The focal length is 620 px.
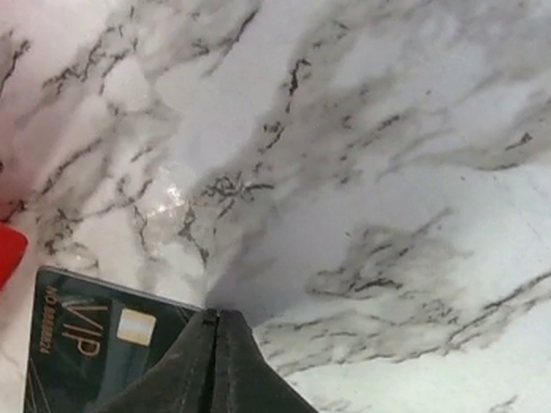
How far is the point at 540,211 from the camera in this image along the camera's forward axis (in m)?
0.127

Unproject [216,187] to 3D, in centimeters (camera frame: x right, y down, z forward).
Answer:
(-1.2, -0.4, 12.8)

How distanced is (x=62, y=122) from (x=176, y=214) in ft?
0.098

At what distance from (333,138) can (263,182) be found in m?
0.017

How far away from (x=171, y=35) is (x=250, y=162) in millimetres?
29

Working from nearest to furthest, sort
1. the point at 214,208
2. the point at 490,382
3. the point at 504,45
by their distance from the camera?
1. the point at 504,45
2. the point at 214,208
3. the point at 490,382

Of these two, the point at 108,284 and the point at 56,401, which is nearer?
the point at 108,284

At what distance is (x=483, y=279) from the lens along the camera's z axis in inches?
5.42

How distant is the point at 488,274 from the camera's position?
0.137m

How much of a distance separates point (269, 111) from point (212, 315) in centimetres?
5.0

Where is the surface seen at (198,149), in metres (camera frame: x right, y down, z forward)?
(-0.015, -0.011, 0.124)

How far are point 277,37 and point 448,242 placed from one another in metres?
0.057

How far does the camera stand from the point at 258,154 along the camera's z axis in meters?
0.124

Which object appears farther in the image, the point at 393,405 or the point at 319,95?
the point at 393,405

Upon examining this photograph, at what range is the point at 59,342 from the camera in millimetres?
157

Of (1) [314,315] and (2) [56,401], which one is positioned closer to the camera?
(1) [314,315]

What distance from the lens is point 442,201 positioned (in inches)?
5.00

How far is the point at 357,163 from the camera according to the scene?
4.86 inches

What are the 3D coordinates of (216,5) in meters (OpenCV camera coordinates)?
(-0.010, -0.034, 0.108)

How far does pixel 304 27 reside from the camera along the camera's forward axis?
10.9 cm

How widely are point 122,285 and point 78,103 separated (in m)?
0.047

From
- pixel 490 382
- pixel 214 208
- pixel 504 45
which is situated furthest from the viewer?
pixel 490 382

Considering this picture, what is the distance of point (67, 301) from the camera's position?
0.149 m
